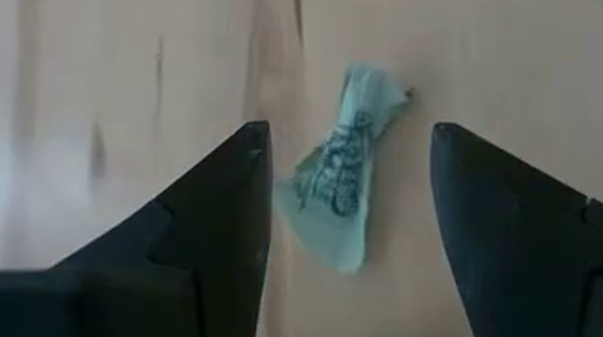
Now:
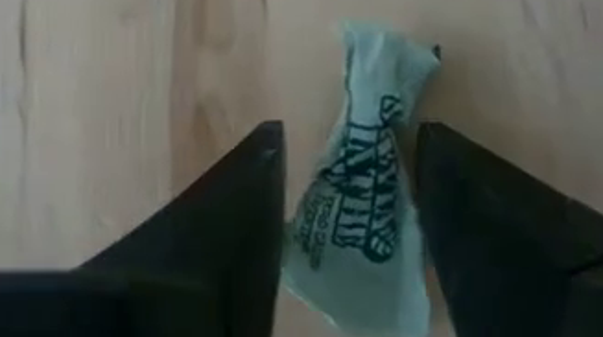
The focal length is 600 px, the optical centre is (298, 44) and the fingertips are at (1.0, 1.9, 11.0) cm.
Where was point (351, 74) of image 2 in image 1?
[345, 92]
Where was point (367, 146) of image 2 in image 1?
[343, 139]
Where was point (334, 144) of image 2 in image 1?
[330, 134]
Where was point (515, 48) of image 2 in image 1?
[456, 75]
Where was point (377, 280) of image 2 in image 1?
[336, 227]
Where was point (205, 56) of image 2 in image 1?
[266, 77]
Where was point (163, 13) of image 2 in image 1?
[241, 50]
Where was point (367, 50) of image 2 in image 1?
[360, 77]
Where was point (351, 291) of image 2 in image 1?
[318, 230]
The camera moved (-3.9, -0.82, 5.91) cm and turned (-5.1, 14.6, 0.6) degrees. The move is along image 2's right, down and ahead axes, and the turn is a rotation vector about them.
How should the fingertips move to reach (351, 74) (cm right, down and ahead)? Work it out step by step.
Match in image 1: (345, 92)
Lens distortion: small
Without the rotation = (345, 92) rotated by (5.1, -14.6, -0.6) degrees = (191, 39)
Disparity in x = 191 − 351 = -160 px
Pixels from centre = 191 − 298 = -107 px
Depth = (focal length × move right − pixels from centre × move ahead) ÷ disparity = (600 × (-3.9) − (-107) × 5.91) ÷ (-160) = (-2340 − (-632.37)) ÷ (-160) = -1707.63 ÷ (-160) = 10.7 cm
Right of the camera = (x − centre x) × depth ÷ focal length = (351 − 298) × 10.7 ÷ 600 = 0.9 cm
Down from the camera = (y − centre y) × depth ÷ focal length = (74 − 44) × 10.7 ÷ 600 = 0.5 cm
From the fingertips = (right, down, depth) − fingertips = (0.9, 0.5, 10.7) − (1.0, 1.9, 11.0) = (-0.1, -1.4, -0.3) cm
Between the fingers? maybe
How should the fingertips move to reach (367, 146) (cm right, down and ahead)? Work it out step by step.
Match in image 1: (343, 139)
Lens distortion: small
Without the rotation = (343, 139) rotated by (5.1, -14.6, -0.6) degrees = (190, 86)
Disparity in x = 190 − 367 = -177 px
Pixels from centre = 190 − 298 = -108 px
Depth = (focal length × move right − pixels from centre × move ahead) ÷ disparity = (600 × (-3.9) − (-108) × 5.91) ÷ (-177) = (-2340 − (-638.28)) ÷ (-177) = -1701.72 ÷ (-177) = 9.6 cm
Right of the camera = (x − centre x) × depth ÷ focal length = (367 − 298) × 9.6 ÷ 600 = 1.1 cm
Down from the camera = (y − centre y) × depth ÷ focal length = (146 − 44) × 9.6 ÷ 600 = 1.6 cm
From the fingertips = (right, down, depth) − fingertips = (1.1, 1.6, 9.6) − (1.0, 1.9, 11.0) = (0.1, -0.3, -1.4) cm
Between the fingers? yes
